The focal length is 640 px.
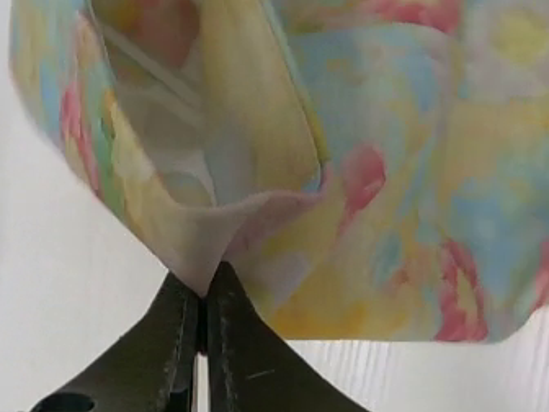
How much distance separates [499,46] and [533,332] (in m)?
0.137

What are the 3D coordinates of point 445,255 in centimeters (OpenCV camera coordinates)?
(7.7, 2.3, 30.7)

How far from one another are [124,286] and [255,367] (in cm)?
30.1

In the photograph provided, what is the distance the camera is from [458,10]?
0.301m

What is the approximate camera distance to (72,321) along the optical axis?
38.1cm

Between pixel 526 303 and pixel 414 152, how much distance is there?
9.3 centimetres

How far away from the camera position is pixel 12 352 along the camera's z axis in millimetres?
390

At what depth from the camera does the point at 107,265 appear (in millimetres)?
377

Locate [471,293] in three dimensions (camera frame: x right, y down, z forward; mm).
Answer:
(91, 41, 314)

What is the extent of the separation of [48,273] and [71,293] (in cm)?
1.9

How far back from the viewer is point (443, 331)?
31.7 cm

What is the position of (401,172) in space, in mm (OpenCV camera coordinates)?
(54, -14, 294)

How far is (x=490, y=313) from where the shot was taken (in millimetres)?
317

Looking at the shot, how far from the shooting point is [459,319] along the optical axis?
0.317m

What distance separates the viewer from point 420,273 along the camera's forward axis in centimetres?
30.5

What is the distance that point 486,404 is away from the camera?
1.099 ft
